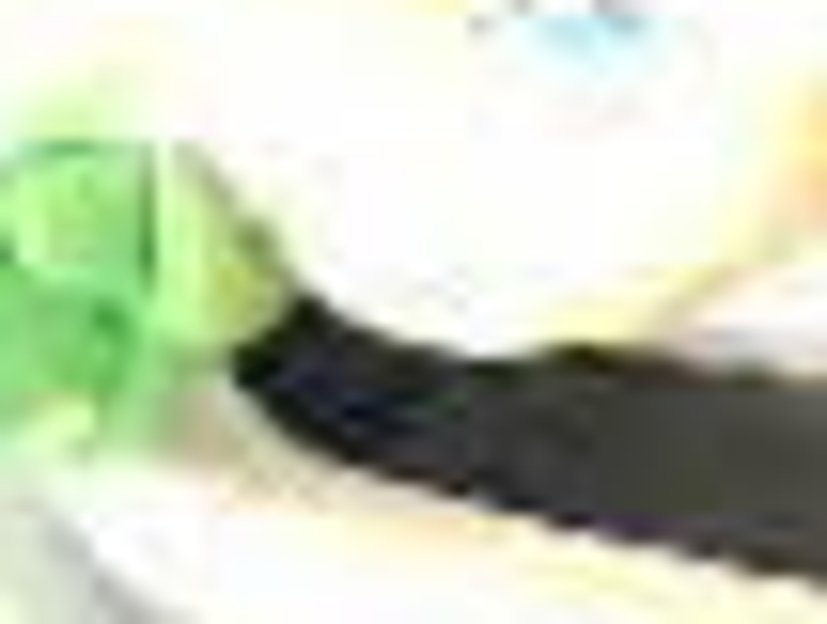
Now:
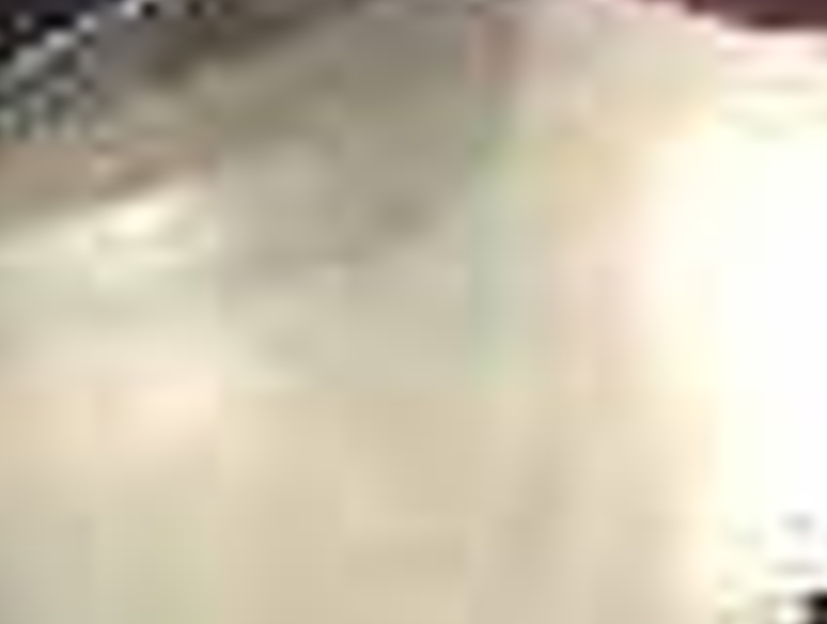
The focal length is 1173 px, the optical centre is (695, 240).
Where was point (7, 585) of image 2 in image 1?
out of view
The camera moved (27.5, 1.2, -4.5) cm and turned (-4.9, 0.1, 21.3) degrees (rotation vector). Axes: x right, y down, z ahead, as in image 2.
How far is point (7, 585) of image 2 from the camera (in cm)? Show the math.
In image 1: out of view, so can't triangulate
Depth by eye ≈ 30.7 cm
